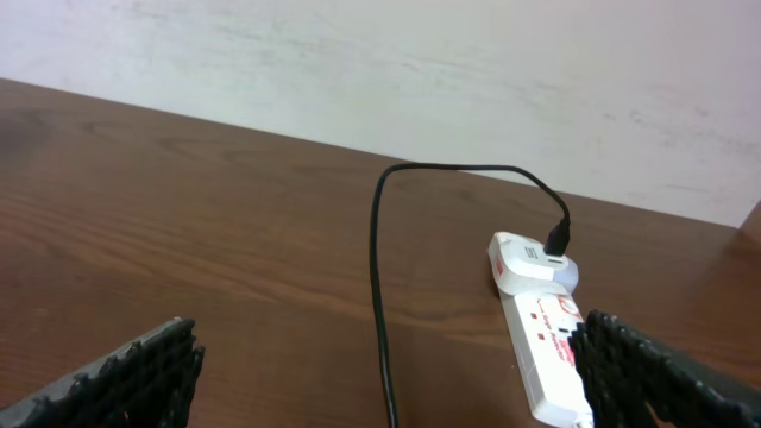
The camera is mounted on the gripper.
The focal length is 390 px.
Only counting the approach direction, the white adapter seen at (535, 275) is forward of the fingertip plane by 209 millimeters.
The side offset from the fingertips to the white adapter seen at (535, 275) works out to 135 millimeters to the right.
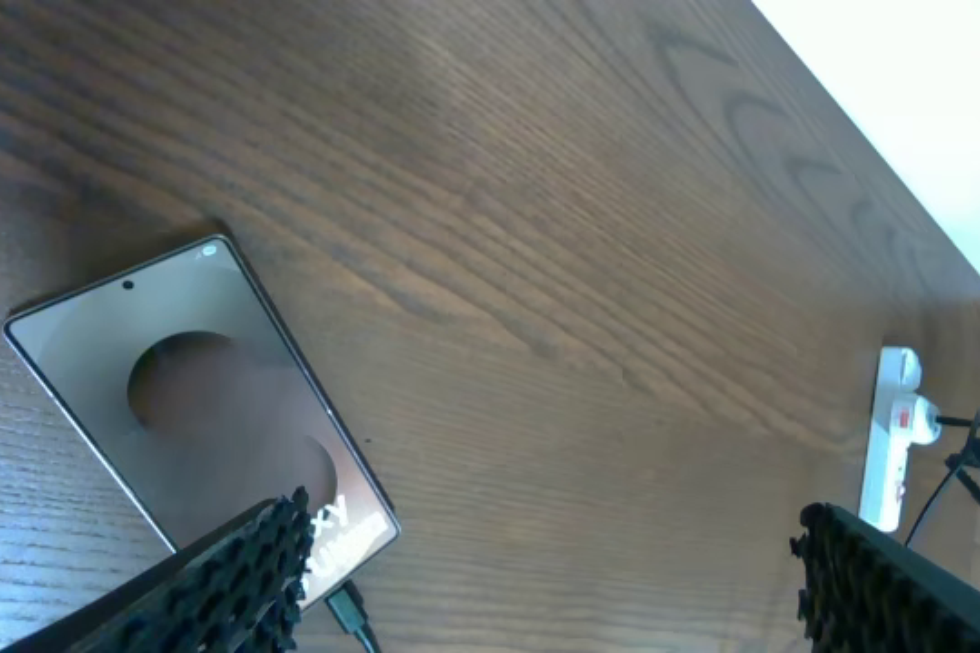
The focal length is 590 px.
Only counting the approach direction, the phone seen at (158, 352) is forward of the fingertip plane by 128 millimeters.
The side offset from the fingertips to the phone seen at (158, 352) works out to 158 millimeters to the left.
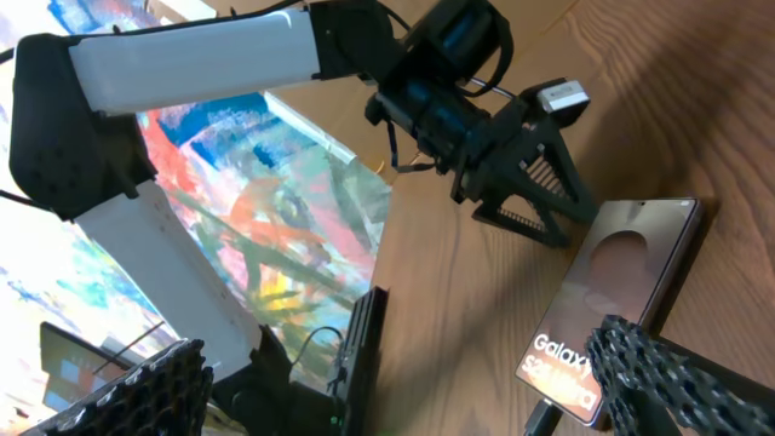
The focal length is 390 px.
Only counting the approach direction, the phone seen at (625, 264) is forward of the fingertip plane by 164 millimeters.
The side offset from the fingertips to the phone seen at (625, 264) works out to 168 millimeters to the right.
